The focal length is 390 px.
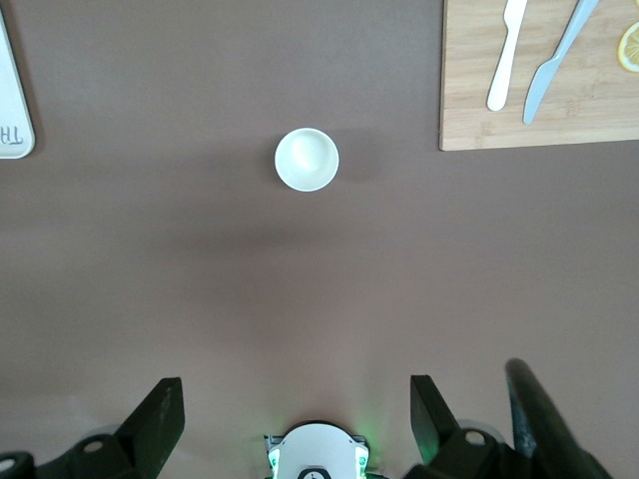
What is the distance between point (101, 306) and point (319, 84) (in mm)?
497

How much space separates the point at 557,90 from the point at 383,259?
32.2 centimetres

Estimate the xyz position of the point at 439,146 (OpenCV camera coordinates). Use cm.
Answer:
(16.1, -13.0, 52.5)

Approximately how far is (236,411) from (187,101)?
0.535 meters

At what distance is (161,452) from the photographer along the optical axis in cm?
12.9

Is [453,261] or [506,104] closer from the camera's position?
[506,104]

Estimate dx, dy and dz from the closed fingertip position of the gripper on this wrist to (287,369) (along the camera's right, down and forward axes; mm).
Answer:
(-49, 163, 505)

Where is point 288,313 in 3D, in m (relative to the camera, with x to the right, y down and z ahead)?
(-0.055, 0.118, 0.630)

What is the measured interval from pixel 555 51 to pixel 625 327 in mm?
454

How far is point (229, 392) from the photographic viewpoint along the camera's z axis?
68.9 centimetres

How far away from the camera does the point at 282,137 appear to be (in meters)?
0.534

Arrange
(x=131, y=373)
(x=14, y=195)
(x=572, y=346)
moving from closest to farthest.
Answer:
(x=14, y=195)
(x=572, y=346)
(x=131, y=373)

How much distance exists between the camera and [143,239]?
591mm

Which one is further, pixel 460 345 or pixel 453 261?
pixel 460 345

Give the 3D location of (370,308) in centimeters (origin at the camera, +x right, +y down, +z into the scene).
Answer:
(7.9, 10.9, 62.3)

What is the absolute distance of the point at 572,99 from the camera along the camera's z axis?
499 millimetres

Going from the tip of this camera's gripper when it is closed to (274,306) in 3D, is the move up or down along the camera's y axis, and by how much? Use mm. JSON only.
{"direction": "down", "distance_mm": 47}

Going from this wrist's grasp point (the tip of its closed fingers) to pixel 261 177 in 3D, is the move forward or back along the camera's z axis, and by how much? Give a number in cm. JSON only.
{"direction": "forward", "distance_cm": 39.0}

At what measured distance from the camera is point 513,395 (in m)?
0.124

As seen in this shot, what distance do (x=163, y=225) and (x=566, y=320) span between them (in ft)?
2.155

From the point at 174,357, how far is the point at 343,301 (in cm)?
31.3

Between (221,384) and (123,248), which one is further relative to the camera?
(221,384)

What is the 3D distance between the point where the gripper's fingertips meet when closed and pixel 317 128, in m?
0.424

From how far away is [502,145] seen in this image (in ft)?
1.700

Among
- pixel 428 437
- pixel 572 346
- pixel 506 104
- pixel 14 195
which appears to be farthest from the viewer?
pixel 572 346

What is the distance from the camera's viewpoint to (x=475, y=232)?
1.883ft

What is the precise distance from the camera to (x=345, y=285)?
2.001ft
